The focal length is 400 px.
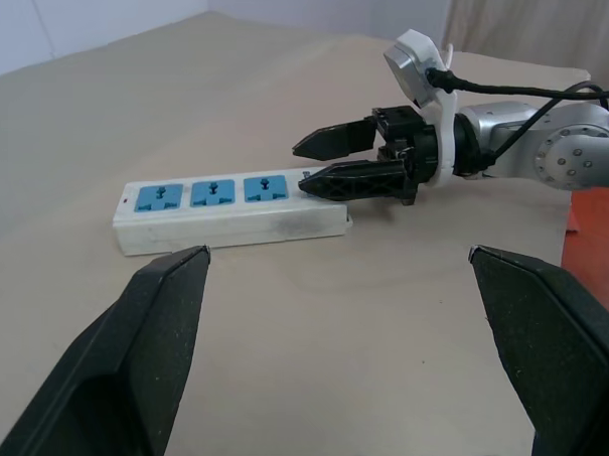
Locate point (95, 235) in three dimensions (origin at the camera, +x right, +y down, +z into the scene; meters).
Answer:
(-0.171, 0.006, 0.323)

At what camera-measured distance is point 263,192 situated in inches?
12.31

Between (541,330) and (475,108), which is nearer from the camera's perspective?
(541,330)

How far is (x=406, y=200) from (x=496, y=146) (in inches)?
3.09

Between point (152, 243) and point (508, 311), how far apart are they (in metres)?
0.267

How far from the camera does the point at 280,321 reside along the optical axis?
25.8 centimetres

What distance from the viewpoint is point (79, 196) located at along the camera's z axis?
0.363 meters

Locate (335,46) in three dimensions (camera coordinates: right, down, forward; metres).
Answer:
(0.057, -0.333, 0.730)

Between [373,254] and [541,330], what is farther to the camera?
[373,254]

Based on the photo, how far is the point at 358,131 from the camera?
1.146 ft

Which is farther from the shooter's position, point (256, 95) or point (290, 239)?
point (256, 95)

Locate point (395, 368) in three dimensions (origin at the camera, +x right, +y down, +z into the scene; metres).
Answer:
(0.053, 0.083, 0.233)

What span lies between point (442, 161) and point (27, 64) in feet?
2.171

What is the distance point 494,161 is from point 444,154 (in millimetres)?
46

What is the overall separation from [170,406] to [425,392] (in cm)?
18.3

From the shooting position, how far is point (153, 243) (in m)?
0.300

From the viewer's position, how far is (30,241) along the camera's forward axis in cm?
31.6

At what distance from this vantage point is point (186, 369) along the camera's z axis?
8.5 cm

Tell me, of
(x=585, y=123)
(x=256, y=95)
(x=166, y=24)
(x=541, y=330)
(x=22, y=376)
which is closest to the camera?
(x=541, y=330)

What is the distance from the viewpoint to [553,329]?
70 millimetres

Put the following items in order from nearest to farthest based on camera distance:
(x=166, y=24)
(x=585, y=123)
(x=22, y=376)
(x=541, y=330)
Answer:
(x=541, y=330)
(x=22, y=376)
(x=585, y=123)
(x=166, y=24)

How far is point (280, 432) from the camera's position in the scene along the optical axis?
0.669 ft

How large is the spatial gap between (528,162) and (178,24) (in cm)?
78.2
